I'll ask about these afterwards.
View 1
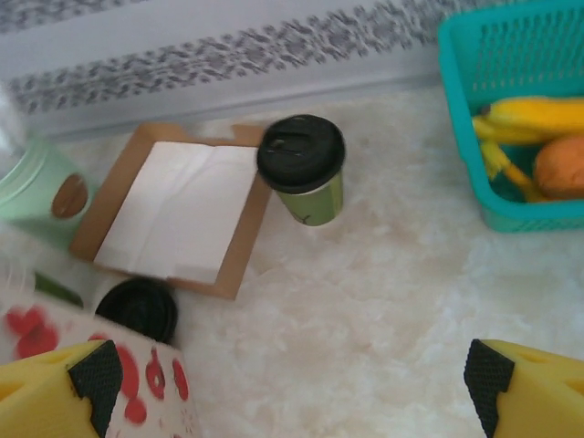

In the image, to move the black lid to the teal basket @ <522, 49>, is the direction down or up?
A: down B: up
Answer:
B
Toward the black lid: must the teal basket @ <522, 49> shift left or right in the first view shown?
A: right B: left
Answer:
B
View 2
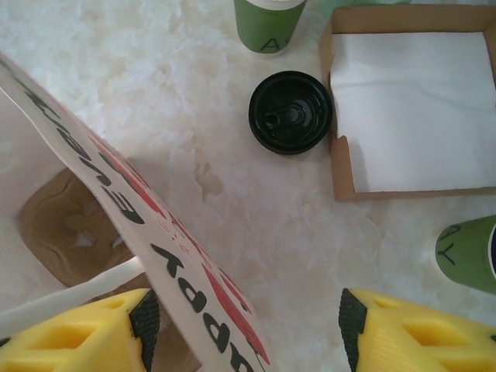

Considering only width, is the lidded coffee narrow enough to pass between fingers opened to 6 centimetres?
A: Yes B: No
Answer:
B
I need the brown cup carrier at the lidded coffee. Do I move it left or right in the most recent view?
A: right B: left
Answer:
A
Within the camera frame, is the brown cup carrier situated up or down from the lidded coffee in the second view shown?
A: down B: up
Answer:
A
